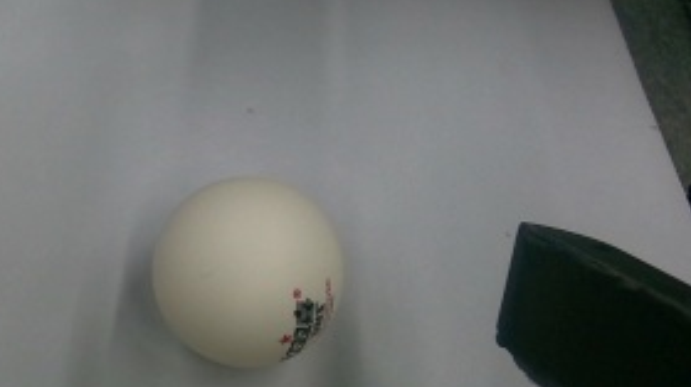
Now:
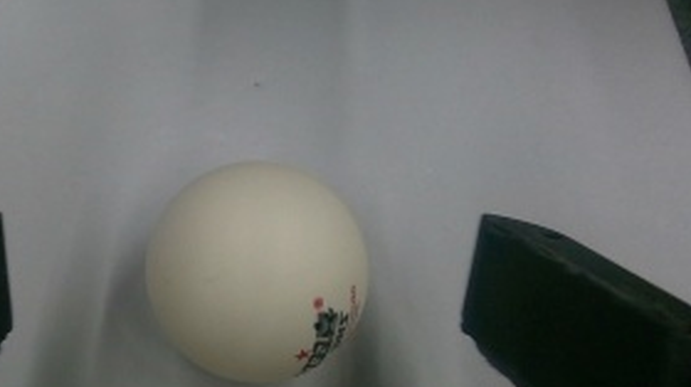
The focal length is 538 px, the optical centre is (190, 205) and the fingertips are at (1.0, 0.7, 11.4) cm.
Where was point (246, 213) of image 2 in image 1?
[236, 219]
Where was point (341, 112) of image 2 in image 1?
[326, 134]
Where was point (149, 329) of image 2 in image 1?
[155, 323]
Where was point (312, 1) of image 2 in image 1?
[299, 36]
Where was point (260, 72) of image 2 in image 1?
[252, 99]
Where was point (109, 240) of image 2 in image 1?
[119, 245]
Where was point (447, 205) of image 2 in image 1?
[424, 213]
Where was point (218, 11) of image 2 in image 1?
[212, 45]
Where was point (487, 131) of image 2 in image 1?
[460, 147]
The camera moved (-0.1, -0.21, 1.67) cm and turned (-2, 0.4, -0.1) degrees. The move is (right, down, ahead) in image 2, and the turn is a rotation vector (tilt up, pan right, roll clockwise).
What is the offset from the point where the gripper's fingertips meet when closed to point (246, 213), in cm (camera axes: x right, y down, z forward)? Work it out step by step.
In image 1: (236, 219)
Lens distortion: small
With the camera's turn undone = (236, 219) rotated by (2, -0.4, 0.1) degrees = (232, 200)
Parallax in x = 232 - 246 = -14 px
Pixels from centre = 232 - 190 = 42 px
Depth = (focal length × move right - pixels from centre × move ahead) / parallax = (538 × (-0.1) - 42 × 1.67) / (-14) = (-53.8 - 70.14) / (-14) = -123.94 / (-14) = 8.9 cm
Right of the camera = (x - centre x) × depth / focal length = (246 - 190) × 8.9 / 538 = 0.9 cm
Down from the camera = (y - centre y) × depth / focal length = (213 - 205) × 8.9 / 538 = 0.1 cm
From the fingertips = (right, down, depth) - fingertips = (0.9, 0.1, 8.9) - (1.0, 0.7, 11.4) = (-0.1, -0.6, -2.5) cm
Between the fingers? maybe
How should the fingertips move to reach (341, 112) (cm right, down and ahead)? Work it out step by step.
In image 1: (326, 134)
Lens distortion: small
With the camera's turn undone = (326, 134) rotated by (2, -0.4, 0.1) degrees = (323, 115)
Parallax in x = 323 - 341 = -18 px
Pixels from centre = 323 - 190 = 133 px
Depth = (focal length × move right - pixels from centre × move ahead) / parallax = (538 × (-0.1) - 133 × 1.67) / (-18) = (-53.8 - 222.11) / (-18) = -275.91 / (-18) = 15.3 cm
Right of the camera = (x - centre x) × depth / focal length = (341 - 190) × 15.3 / 538 = 4.3 cm
Down from the camera = (y - centre y) × depth / focal length = (112 - 205) × 15.3 / 538 = -2.6 cm
From the fingertips = (right, down, depth) - fingertips = (4.3, -2.6, 15.3) - (1.0, 0.7, 11.4) = (3.3, -3.3, 3.9) cm
Between the fingers? no
